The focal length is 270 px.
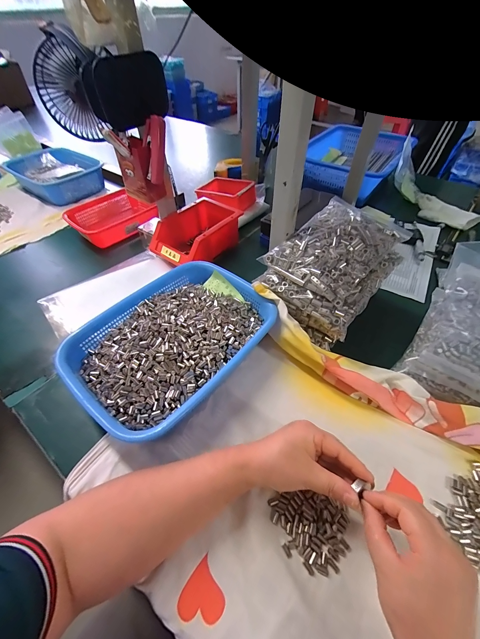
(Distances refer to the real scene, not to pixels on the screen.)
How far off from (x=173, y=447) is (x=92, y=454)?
99mm

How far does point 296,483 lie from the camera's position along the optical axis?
26.4cm

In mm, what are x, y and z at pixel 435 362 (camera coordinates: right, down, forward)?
(254, 56, 347)

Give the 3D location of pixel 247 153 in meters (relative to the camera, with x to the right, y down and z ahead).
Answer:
(0.021, -0.456, 0.730)

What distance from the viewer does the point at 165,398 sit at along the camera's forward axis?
342 mm

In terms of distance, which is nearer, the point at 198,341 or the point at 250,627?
the point at 250,627

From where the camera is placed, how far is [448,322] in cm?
36.7

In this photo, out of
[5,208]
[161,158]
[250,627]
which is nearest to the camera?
[250,627]

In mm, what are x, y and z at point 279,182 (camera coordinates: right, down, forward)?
(56, -194, 377)

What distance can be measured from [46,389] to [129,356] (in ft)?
0.493

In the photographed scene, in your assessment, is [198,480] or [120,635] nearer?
[198,480]

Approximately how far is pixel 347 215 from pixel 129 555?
520 millimetres

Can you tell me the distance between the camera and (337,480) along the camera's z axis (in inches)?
10.16

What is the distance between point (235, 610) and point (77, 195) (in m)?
0.951

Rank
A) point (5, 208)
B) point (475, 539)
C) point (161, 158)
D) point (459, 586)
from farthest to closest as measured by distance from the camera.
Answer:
point (5, 208) > point (161, 158) > point (475, 539) > point (459, 586)

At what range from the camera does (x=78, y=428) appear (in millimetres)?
358

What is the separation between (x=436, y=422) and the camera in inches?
13.91

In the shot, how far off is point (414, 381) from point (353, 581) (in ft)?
0.801

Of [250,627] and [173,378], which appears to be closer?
[250,627]

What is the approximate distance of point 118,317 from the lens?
0.418m

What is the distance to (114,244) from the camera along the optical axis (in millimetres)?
650

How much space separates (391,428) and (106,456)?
1.232 ft

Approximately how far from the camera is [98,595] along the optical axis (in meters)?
0.229
